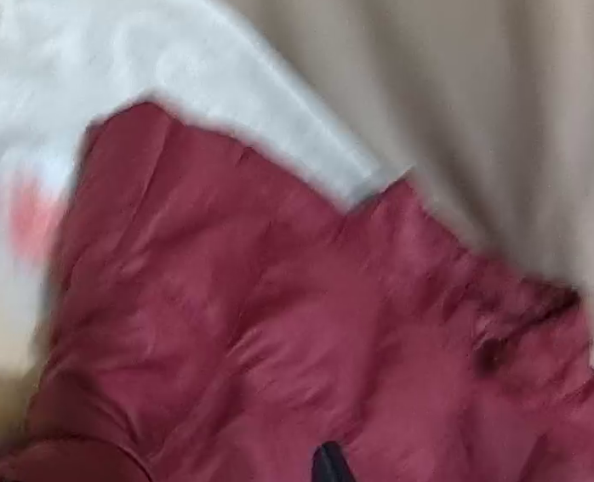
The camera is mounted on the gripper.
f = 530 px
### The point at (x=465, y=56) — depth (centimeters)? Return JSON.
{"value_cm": 28.1}

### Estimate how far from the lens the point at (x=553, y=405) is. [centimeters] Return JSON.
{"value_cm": 26.1}

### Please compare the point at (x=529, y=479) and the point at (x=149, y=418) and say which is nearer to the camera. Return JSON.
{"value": "point at (x=149, y=418)"}

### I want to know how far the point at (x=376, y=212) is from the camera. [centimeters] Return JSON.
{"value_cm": 30.4}

